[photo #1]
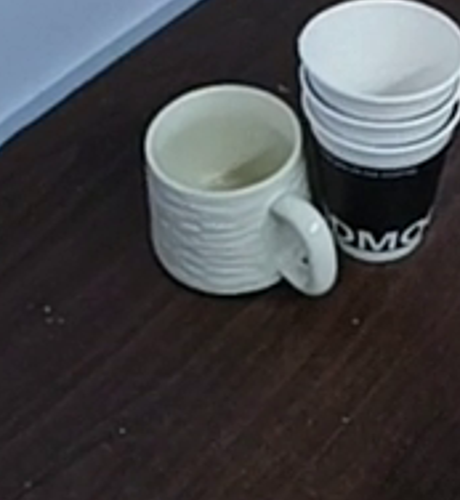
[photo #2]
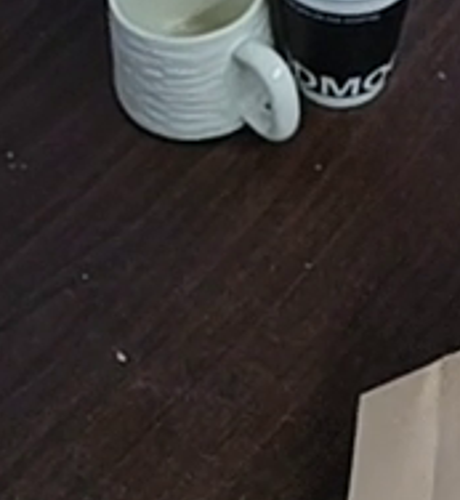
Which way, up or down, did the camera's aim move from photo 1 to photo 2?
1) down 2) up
1)
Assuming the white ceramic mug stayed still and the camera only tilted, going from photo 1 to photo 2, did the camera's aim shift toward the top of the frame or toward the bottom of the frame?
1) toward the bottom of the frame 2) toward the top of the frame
1)
